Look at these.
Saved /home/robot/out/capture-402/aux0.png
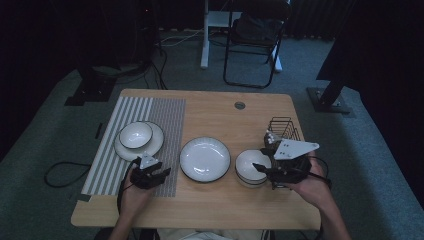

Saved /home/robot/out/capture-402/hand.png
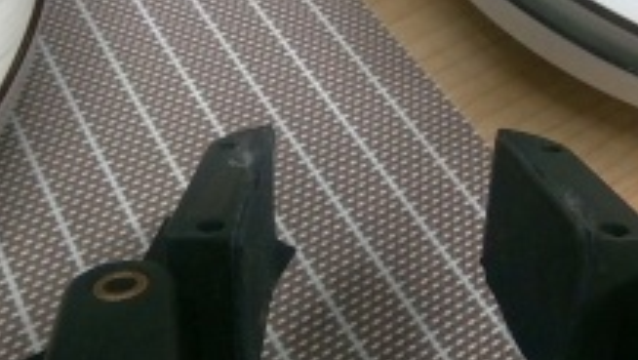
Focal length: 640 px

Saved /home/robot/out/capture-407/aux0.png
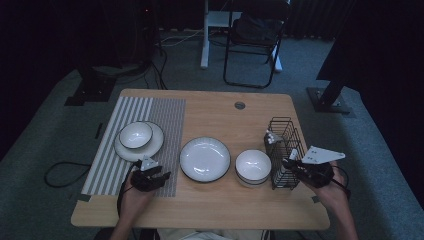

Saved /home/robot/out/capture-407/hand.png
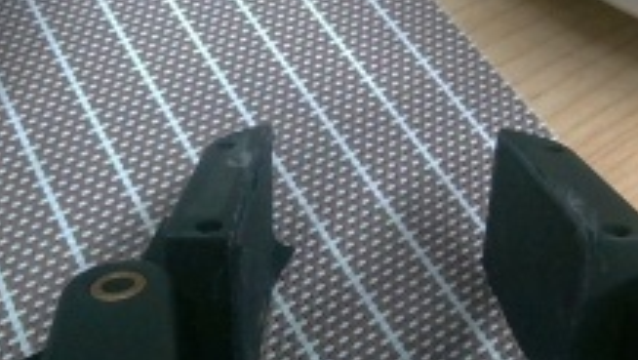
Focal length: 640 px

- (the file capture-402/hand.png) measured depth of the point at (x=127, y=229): 0.130 m
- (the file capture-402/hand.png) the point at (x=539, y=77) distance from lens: 0.155 m
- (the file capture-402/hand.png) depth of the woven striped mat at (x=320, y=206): 0.135 m
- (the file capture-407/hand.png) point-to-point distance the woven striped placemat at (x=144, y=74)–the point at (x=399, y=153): 0.053 m
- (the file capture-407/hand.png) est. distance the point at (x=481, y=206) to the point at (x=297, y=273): 0.036 m
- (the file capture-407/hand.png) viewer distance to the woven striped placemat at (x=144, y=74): 0.126 m
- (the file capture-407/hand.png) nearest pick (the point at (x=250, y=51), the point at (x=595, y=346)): the point at (x=595, y=346)
